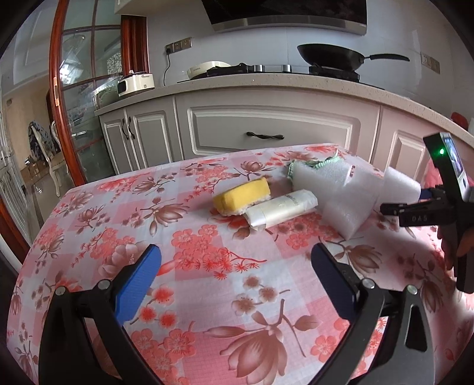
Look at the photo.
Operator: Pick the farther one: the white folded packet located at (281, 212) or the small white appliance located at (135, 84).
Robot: The small white appliance
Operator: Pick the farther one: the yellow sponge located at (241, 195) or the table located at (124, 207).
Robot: The table
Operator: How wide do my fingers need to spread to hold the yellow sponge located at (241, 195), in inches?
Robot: 1.1 in
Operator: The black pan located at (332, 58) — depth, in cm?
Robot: 47.2 cm
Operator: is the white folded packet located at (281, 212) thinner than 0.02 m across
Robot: No
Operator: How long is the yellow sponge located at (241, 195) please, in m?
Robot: 0.072 m
